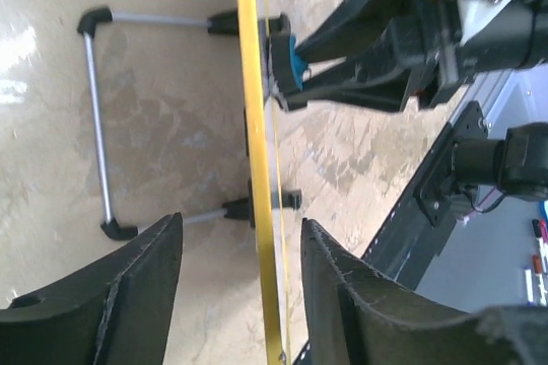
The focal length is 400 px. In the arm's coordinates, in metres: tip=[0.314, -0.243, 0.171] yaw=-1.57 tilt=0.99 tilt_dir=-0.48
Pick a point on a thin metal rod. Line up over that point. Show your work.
Thin metal rod: pixel (87, 38)
Going straight down, the gripper lands at: (115, 193)
Gap right in the picture ≈ -0.021 m
Gap up in the picture ≈ 0.104 m
Picture right, in the arm's axes = (cos(yaw), sin(yaw)) = (cos(-1.57), sin(-1.57)) = (0.001, -1.000)
Picture up, in the arm's axes = (-sin(yaw), cos(yaw)) = (1.000, 0.001)
Move = gap right · picture right + gap up · picture up = -0.021 · (0.001, -1.000) + 0.104 · (1.000, 0.001) = (0.104, 0.021) m
Goal = tip + move = (0.314, -0.243) + (0.104, 0.021) = (0.418, -0.222) m
Length of the move = √(0.104² + 0.021²) = 0.106 m
Lined up to begin with (within 0.02 m)? 0.106 ≥ 0.02, so no
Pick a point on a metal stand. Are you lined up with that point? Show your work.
Metal stand: pixel (222, 24)
Going straight down, the gripper lands at: (115, 193)
Gap right in the picture ≈ 0.078 m
Gap up in the picture ≈ 0.130 m
Picture right, in the arm's axes = (cos(yaw), sin(yaw)) = (cos(-1.57), sin(-1.57)) = (0.001, -1.000)
Picture up, in the arm's axes = (-sin(yaw), cos(yaw)) = (1.000, 0.001)
Move = gap right · picture right + gap up · picture up = 0.078 · (0.001, -1.000) + 0.130 · (1.000, 0.001) = (0.130, -0.078) m
Goal = tip + move = (0.314, -0.243) + (0.130, -0.078) = (0.444, -0.321) m
Length of the move = √(0.130² + (-0.078)²) = 0.152 m
Lined up (within 0.02 m)? 0.152 ≥ 0.02, so no
